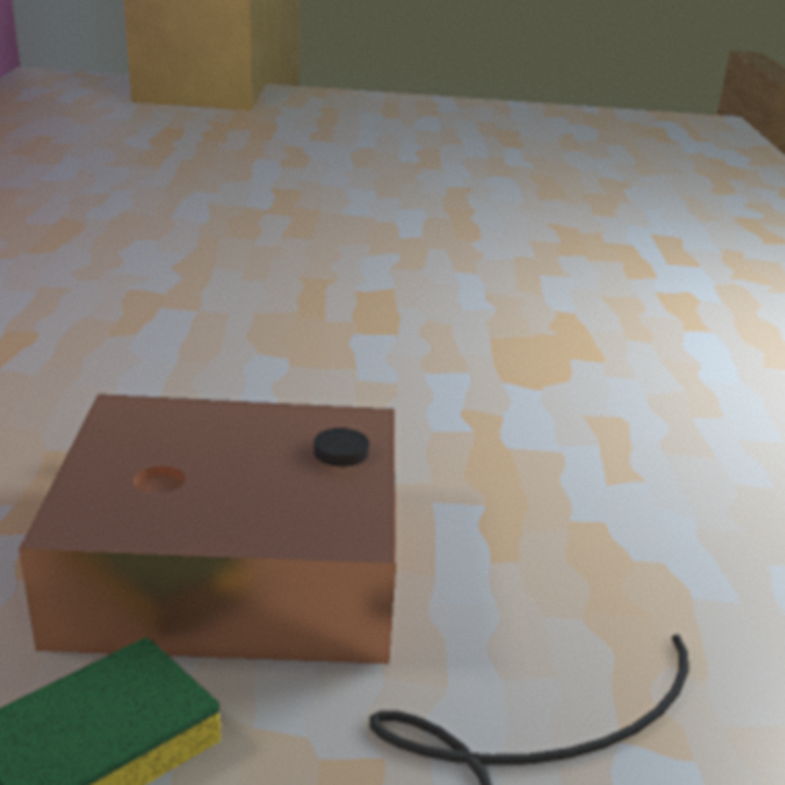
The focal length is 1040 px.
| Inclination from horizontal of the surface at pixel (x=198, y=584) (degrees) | 90 |
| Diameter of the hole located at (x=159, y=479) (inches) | 1.1 |
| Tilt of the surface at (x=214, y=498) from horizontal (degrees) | 0 |
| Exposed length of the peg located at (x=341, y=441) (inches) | 0.3 |
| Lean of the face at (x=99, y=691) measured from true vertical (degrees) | 90 |
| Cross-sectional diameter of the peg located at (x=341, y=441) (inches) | 1.2 |
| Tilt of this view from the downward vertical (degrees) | 63 |
